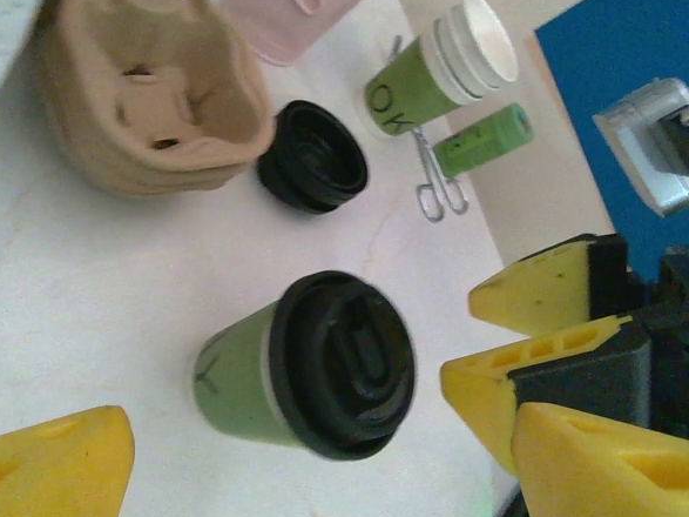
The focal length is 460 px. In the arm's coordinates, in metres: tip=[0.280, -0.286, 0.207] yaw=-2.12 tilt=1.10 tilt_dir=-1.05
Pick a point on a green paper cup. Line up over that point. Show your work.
Green paper cup: pixel (234, 375)
Where the gripper would land: (52, 458)
Error right in the image ~ 0.057 m
Error up in the image ~ 0.037 m
Image right, in the arm's axes = (cos(yaw), sin(yaw)) = (cos(-2.12), sin(-2.12)) = (-0.522, -0.853)
Image up, in the arm's axes = (-sin(yaw), cos(yaw)) = (0.853, -0.522)
Move = error right * image right + error up * image up = 0.057 * (-0.522, -0.853) + 0.037 * (0.853, -0.522) = (0.002, -0.068) m
Goal = tip + move = (0.280, -0.286) + (0.002, -0.068) = (0.282, -0.354) m
Distance to move = sqrt(0.002**2 + (-0.068)**2) = 0.068 m
Lined up before the move (within 0.02 m)? 0.068 >= 0.02, so no
